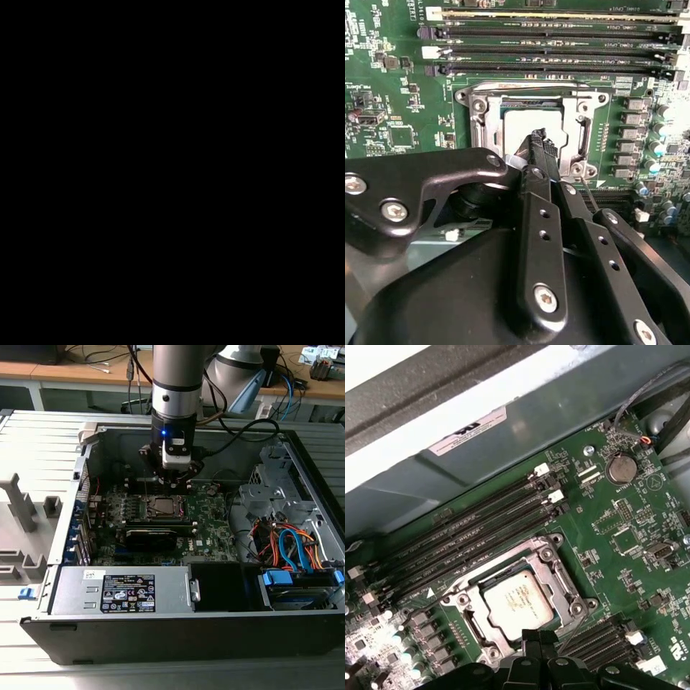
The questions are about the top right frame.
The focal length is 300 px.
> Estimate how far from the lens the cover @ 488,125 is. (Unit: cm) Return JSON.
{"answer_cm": 20}
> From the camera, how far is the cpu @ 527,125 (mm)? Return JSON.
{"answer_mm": 198}
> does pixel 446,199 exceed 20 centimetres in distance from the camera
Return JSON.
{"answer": false}
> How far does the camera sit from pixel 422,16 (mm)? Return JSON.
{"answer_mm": 174}
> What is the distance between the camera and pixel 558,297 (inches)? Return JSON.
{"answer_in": 3}
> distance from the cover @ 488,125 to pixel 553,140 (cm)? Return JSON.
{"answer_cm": 5}
